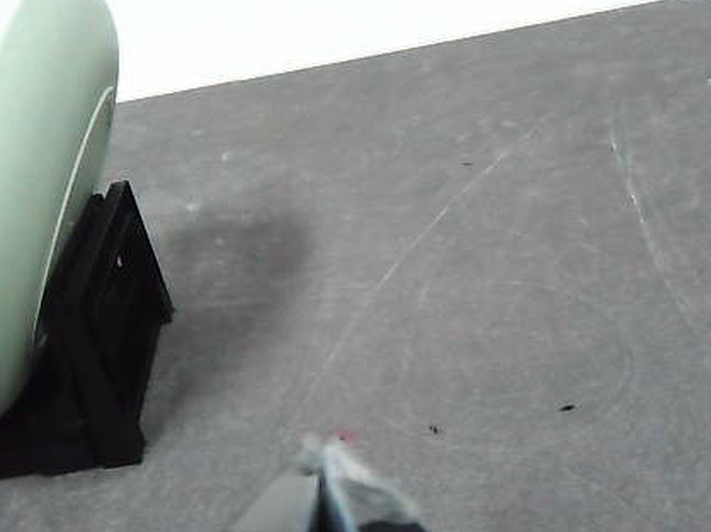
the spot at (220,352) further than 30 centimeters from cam yes
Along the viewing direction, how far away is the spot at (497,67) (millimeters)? 652 millimeters or so.
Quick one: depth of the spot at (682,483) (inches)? 10 inches from the camera.
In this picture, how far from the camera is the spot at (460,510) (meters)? I'd estimate 0.26 meters.
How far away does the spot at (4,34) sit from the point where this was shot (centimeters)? Roughly 23 centimeters.
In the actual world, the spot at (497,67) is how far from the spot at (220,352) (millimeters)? I'd say 397 millimeters.
